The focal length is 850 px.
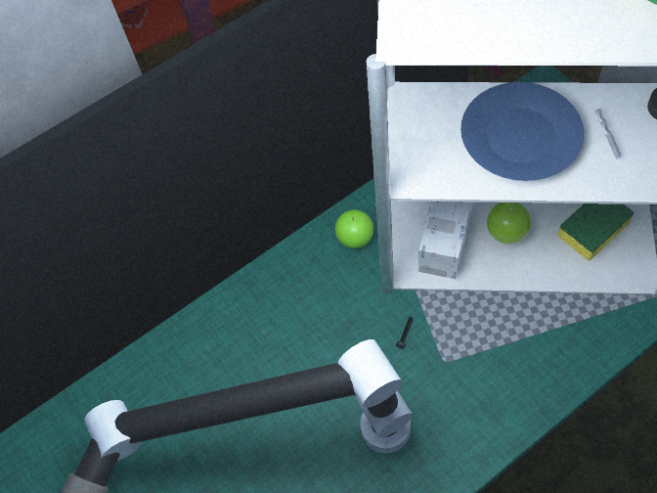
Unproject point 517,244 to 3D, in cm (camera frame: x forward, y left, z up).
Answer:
(143.3, -32.2, 0.4)

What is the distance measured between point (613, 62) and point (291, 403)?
0.562 meters

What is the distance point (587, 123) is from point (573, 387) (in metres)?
0.410

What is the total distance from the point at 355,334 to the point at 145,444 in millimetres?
371

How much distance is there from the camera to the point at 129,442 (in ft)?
3.815

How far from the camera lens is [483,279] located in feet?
4.616

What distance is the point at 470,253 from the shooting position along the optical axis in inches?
56.38

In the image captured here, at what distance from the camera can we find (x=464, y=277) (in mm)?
1412

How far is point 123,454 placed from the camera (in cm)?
118.2

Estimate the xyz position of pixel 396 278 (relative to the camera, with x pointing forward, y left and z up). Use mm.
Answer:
(1422, -114, -53)

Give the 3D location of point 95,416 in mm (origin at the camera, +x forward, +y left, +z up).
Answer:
(1168, 316, -231)

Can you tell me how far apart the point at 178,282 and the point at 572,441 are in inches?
40.92

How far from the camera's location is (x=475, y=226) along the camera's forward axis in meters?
1.457

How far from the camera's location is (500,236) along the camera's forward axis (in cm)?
139.6

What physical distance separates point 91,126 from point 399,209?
529 mm

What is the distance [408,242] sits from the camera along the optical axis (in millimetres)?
1453

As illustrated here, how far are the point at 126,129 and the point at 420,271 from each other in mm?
532

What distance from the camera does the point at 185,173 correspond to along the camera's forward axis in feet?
5.080
